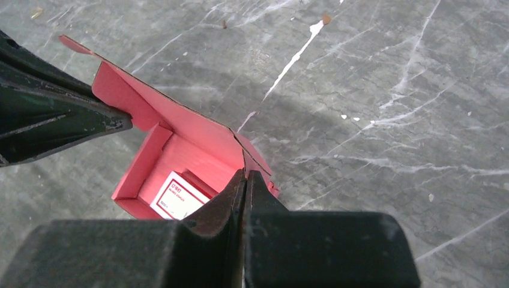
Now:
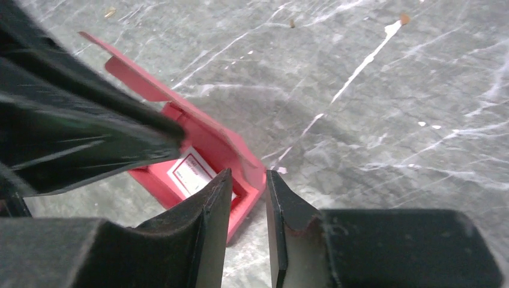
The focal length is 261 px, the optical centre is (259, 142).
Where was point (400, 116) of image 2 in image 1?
[324, 111]
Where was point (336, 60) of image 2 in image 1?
[266, 59]
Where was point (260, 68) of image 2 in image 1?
[195, 69]
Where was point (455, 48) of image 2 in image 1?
[370, 46]
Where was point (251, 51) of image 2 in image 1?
[185, 53]
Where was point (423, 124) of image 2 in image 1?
[345, 117]
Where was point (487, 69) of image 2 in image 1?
[396, 65]
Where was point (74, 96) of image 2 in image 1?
moved
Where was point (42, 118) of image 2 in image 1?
moved
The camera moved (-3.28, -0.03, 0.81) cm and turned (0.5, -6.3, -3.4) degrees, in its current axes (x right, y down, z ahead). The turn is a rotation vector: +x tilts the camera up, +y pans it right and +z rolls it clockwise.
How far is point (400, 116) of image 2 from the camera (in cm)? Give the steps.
In image 1: (324, 111)
Lens distortion: small
Corrected for the turn = (324, 111) rotated by (-0.5, 6.3, 3.4) degrees = (357, 117)
Shift in x = 357 - 400 = -43 px
Pixels from centre = 357 - 259 = 98 px
Depth = (focal length * move right - pixels from centre * move ahead) / shift = (261 * (-3.28) - 98 * 0.81) / (-43) = (-856.08 - 79.38) / (-43) = -935.46 / (-43) = 21.8 cm
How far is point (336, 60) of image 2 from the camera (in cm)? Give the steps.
In image 1: (266, 59)
Lens distortion: small
Corrected for the turn = (266, 59) rotated by (-0.5, 6.3, 3.4) degrees = (300, 62)
Shift in x = 300 - 336 = -36 px
Pixels from centre = 300 - 259 = 41 px
Depth = (focal length * move right - pixels from centre * move ahead) / shift = (261 * (-3.28) - 41 * 0.81) / (-36) = (-856.08 - 33.21) / (-36) = -889.29 / (-36) = 24.7 cm
